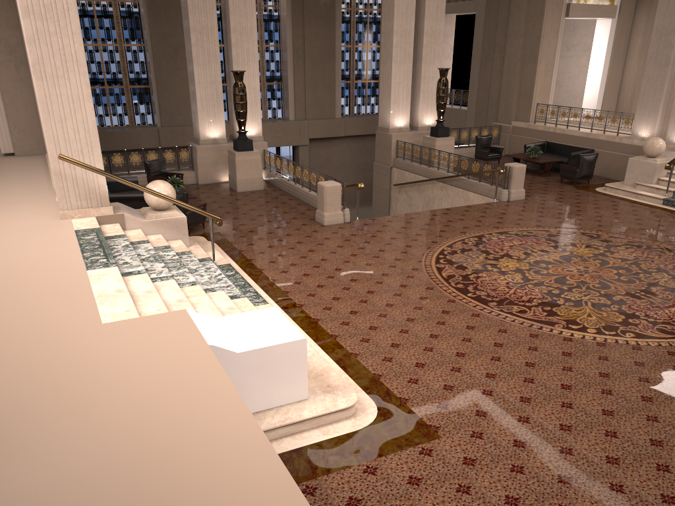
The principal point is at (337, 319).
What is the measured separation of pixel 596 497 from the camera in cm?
466

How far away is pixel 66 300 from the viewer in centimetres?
582

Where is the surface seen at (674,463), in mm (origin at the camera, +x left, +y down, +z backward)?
(-2928, 1250, -5044)

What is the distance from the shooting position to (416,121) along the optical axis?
18041mm

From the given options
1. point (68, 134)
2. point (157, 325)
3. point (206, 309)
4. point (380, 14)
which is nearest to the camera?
point (157, 325)

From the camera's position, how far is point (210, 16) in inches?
561

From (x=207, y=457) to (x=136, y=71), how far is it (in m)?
20.5

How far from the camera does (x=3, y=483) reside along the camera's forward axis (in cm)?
336

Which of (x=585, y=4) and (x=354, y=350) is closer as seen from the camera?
(x=354, y=350)

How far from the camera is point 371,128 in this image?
80.0 feet

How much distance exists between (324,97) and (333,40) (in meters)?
2.11

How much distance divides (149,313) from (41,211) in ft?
14.4

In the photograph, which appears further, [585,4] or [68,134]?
[585,4]

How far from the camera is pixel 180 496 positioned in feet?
10.7

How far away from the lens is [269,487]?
3.34 meters

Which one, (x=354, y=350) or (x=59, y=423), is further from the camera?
(x=354, y=350)

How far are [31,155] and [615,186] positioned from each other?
14.2 metres

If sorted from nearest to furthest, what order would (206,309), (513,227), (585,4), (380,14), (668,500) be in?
1. (668,500)
2. (206,309)
3. (513,227)
4. (585,4)
5. (380,14)

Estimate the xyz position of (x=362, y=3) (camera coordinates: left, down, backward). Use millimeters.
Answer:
(-985, -12595, -23134)

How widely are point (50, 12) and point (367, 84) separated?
18.6m

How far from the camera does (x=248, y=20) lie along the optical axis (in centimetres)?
1465

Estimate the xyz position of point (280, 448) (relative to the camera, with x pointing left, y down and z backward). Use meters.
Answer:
(0.51, 1.16, -5.22)

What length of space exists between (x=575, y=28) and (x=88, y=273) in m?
23.5
